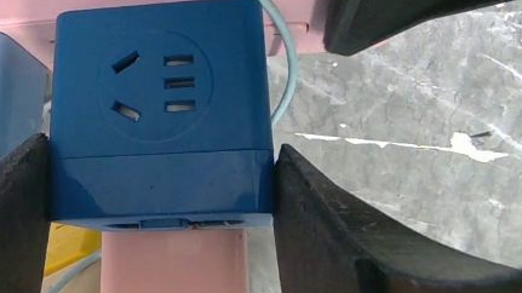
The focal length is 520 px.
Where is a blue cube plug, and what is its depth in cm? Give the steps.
Location: (161, 147)
Edges: (158, 4), (163, 228)
Span in pixels = √((163 - 158)² + (228 - 4)²) = 224 px
Real span ≈ 6.0 cm
Distance = focal length × real span / span in pixels = 520 × 6.0 / 224 = 13.9 cm
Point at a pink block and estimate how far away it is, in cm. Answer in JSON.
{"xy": [172, 273], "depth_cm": 13.4}
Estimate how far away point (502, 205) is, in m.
0.297
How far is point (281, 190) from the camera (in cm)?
13.1
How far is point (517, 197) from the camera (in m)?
0.294
